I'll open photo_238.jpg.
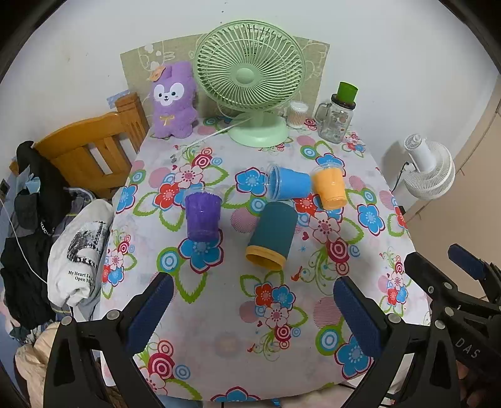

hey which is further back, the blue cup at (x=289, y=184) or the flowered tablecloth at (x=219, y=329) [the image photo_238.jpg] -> the blue cup
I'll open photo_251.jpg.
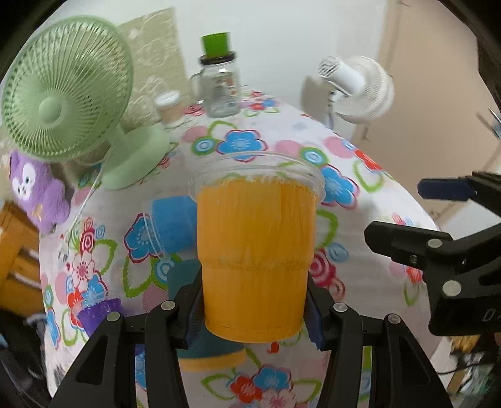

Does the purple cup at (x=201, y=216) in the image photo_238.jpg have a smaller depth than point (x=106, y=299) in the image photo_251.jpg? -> nope
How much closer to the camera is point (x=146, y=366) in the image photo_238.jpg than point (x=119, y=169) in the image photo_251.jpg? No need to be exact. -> 7cm
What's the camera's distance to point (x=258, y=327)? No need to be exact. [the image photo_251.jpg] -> ~7cm
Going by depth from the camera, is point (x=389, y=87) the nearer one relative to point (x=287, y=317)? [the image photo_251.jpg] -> nope
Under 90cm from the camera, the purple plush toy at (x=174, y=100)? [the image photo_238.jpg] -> yep
